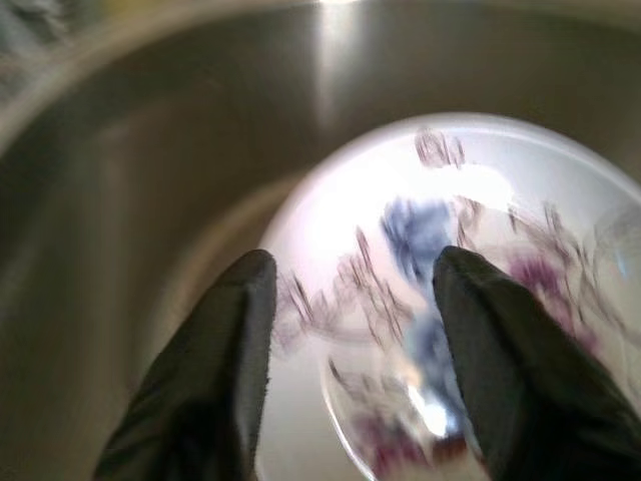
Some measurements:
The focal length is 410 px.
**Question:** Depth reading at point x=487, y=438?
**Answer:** Approx. 7.5 centimeters.

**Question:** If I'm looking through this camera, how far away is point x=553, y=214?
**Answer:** Approx. 17.8 centimeters.

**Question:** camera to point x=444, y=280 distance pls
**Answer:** Approx. 10.2 centimeters.

